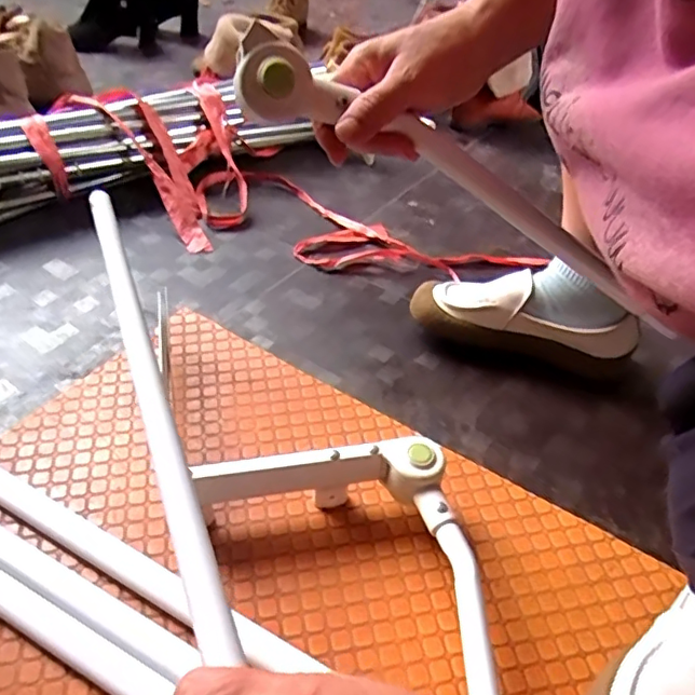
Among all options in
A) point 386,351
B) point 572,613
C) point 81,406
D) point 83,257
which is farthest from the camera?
point 83,257

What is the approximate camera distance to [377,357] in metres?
0.675

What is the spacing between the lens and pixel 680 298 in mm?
182

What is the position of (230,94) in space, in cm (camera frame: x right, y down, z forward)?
(-18.0, -38.9, 94.7)

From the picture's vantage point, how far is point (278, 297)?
0.741 metres

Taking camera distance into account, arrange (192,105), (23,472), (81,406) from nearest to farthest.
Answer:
(23,472)
(81,406)
(192,105)

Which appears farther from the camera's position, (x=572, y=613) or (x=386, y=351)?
(x=386, y=351)

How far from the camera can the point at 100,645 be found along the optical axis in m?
0.431

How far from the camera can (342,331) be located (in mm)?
701

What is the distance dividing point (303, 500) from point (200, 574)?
0.213m

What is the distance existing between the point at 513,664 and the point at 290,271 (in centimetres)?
50.1

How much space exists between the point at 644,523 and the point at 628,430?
4.43 inches

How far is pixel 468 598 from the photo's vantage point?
1.426 feet

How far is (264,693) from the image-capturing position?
236mm

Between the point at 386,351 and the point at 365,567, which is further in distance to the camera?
the point at 386,351

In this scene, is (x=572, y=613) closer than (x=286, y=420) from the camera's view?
Yes

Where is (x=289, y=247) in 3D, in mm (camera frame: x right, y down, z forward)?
(-76, -131, 806)

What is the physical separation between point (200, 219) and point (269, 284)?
172 mm

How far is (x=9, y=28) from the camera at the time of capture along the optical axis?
1.119 metres

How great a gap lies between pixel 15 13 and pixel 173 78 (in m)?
0.286

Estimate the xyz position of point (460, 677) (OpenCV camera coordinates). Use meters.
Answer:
(0.080, 0.233, 0.435)

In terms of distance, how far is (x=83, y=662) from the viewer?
426 millimetres

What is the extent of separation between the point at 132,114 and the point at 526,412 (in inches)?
26.01
